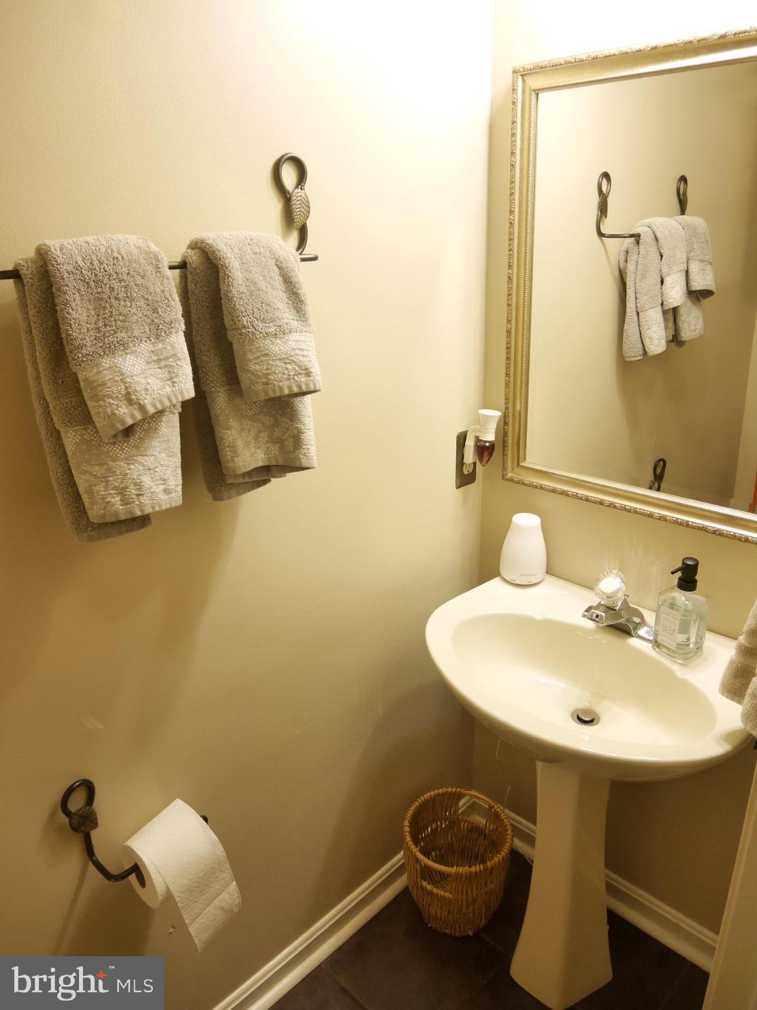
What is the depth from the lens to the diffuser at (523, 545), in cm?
145.6
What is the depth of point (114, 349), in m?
0.731
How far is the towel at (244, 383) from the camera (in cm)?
96.5
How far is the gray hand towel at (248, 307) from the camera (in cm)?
91.0
